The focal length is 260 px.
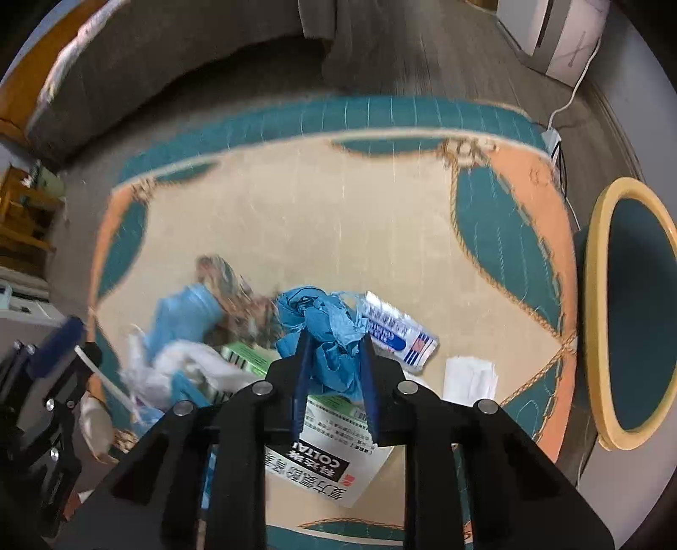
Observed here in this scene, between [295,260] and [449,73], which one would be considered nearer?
[295,260]

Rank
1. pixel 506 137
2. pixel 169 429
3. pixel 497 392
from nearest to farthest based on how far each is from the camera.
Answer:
pixel 169 429
pixel 497 392
pixel 506 137

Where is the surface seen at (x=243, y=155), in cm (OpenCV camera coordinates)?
(-8.3, -10.9, 20.6)

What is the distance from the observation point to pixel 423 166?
0.173 meters

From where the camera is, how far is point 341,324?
0.373ft

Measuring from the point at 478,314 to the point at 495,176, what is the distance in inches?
4.15

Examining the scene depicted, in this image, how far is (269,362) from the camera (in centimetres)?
17.0

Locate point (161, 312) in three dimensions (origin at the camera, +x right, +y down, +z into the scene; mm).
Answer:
(-121, 24, 151)

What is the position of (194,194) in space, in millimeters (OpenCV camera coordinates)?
(-134, -78, 213)

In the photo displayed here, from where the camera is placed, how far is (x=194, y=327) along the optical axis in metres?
0.157

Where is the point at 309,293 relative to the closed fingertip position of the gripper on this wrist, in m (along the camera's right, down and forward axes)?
(-0.014, -0.028, 0.004)

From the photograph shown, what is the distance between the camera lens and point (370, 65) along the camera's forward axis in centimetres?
50.9

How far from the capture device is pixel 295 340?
0.412 feet

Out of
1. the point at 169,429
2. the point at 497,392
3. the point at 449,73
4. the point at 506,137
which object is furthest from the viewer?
the point at 449,73

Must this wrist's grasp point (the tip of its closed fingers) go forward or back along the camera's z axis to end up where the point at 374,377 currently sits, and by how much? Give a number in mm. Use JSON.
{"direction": "back", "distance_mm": 44}

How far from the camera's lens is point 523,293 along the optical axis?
0.463 feet

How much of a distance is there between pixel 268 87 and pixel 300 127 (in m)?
0.541

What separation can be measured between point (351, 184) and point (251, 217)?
0.082 metres

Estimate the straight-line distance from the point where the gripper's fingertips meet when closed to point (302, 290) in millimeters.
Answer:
35

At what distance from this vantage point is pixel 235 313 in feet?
0.610

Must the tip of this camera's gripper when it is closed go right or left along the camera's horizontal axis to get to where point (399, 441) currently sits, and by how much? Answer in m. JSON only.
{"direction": "right", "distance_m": 0.018}

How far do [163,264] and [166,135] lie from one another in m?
0.683

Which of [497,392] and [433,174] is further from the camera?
[433,174]

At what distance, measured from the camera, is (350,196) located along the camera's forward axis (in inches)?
7.16

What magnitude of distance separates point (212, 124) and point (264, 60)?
0.646 meters
